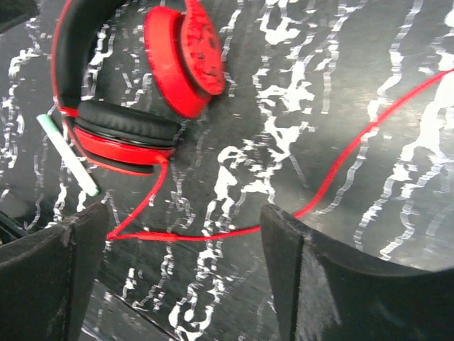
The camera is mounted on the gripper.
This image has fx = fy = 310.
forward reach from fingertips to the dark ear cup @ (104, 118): 10 cm
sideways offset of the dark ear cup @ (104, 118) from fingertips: left by 6 cm
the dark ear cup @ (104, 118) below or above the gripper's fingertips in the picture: above
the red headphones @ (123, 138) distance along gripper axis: 9 cm
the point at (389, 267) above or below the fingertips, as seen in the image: below
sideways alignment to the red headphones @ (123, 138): left by 5 cm
